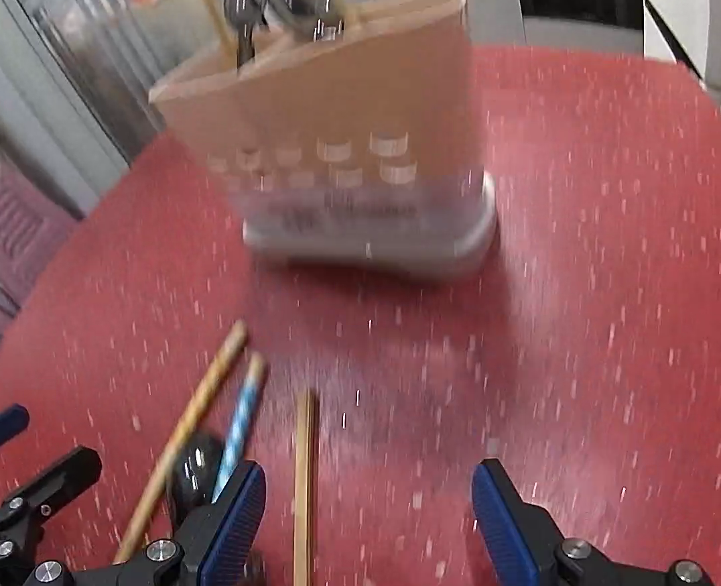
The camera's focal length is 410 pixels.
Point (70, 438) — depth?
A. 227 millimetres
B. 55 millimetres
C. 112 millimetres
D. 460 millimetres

A.

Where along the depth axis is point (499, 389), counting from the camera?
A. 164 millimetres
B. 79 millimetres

A.

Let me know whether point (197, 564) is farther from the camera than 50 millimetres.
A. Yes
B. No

A.

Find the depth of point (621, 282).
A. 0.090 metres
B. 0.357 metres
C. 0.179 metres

C.

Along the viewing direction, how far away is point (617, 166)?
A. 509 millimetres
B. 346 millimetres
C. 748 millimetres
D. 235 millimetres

D.

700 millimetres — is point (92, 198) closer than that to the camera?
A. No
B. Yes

A.

